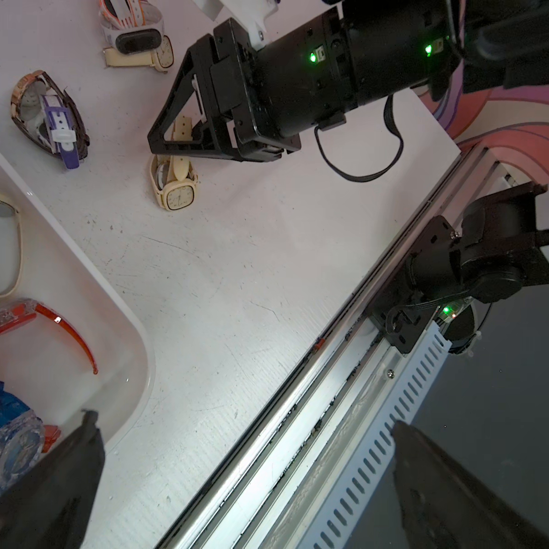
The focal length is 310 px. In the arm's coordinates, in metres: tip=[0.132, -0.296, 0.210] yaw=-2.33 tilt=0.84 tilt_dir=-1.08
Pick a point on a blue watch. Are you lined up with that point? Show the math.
Blue watch: at (11, 456)
Where the gripper would land, going straight down: (171, 400)
Error right in the picture ≈ -0.103 m
Error up in the picture ≈ -0.026 m
Picture right, in the arm's axes = (cos(yaw), sin(yaw)) = (cos(-2.33), sin(-2.33)) = (-0.688, -0.725)
Picture up, in the arm's axes = (-sin(yaw), cos(yaw)) = (0.725, -0.688)
Move = error right × picture right + error up × picture up = -0.103 × (-0.688, -0.725) + (-0.026) × (0.725, -0.688) = (0.052, 0.093) m
Target = tip + move = (0.132, -0.296) + (0.052, 0.093) = (0.184, -0.203) m
Length of the move = √(0.052² + 0.093²) = 0.107 m
Lined up (within 0.02 m)? 0.107 ≥ 0.02, so no
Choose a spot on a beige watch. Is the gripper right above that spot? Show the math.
Beige watch: at (158, 58)
Where the gripper would land, going straight down: (171, 400)
Error right in the picture ≈ -0.040 m
Error up in the picture ≈ 0.330 m
Picture right, in the arm's axes = (cos(yaw), sin(yaw)) = (cos(-2.33), sin(-2.33)) = (-0.688, -0.725)
Picture up, in the arm's axes = (-sin(yaw), cos(yaw)) = (0.725, -0.688)
Move = error right × picture right + error up × picture up = -0.040 × (-0.688, -0.725) + 0.330 × (0.725, -0.688) = (0.267, -0.198) m
Target = tip + move = (0.132, -0.296) + (0.267, -0.198) = (0.399, -0.494) m
Length of the move = √(0.267² + (-0.198)²) = 0.332 m
Lined up (within 0.02 m)? 0.332 ≥ 0.02, so no
